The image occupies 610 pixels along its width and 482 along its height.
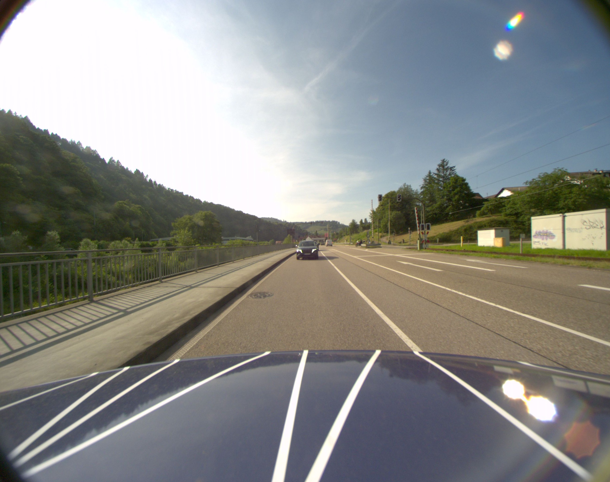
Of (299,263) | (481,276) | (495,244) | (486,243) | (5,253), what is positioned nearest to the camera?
(481,276)

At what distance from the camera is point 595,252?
1485cm

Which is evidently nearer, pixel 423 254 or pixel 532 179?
pixel 423 254

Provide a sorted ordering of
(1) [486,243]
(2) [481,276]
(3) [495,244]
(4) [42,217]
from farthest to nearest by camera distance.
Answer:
1. (4) [42,217]
2. (1) [486,243]
3. (3) [495,244]
4. (2) [481,276]

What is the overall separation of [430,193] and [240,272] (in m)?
79.4

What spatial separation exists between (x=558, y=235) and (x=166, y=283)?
28.4m

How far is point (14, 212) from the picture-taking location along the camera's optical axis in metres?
52.6

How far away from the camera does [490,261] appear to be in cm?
1317

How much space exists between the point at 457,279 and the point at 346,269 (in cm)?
542

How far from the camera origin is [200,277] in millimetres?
9097

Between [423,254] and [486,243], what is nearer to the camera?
[423,254]

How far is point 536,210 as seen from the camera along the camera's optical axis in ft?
156

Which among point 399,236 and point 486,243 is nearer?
point 486,243

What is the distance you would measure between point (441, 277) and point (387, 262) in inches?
255

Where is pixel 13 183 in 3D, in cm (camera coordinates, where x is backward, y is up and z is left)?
(-5188, 1448, 7099)

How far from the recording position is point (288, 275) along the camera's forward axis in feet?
34.9

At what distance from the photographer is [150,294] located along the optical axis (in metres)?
6.40

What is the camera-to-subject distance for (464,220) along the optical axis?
6110cm

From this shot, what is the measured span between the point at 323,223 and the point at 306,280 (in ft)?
166

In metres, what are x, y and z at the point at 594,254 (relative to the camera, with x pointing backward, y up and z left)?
(-14.51, -0.77, -19.56)

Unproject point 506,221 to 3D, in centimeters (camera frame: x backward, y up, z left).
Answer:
(-5038, 520, -4718)

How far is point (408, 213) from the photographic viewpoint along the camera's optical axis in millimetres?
76619

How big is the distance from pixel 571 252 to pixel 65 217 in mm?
125422
